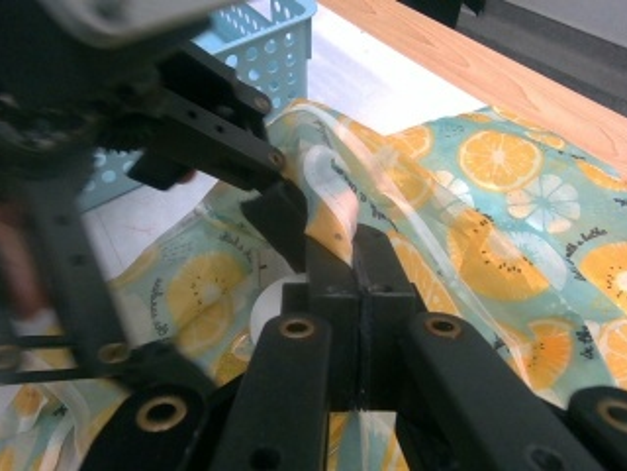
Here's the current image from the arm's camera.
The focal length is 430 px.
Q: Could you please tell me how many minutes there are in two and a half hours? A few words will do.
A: 150 minutes
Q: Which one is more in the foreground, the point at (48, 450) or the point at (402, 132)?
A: point at (48, 450)
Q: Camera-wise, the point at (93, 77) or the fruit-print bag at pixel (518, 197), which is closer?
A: point at (93, 77)
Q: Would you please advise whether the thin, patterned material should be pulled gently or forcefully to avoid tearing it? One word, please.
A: Gently
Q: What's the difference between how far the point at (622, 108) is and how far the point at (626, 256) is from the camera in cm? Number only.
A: 106.3
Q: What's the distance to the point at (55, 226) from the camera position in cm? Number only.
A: 10.0
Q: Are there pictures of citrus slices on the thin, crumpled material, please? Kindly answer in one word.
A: Yes
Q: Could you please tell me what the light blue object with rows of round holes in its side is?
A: A plastic basket
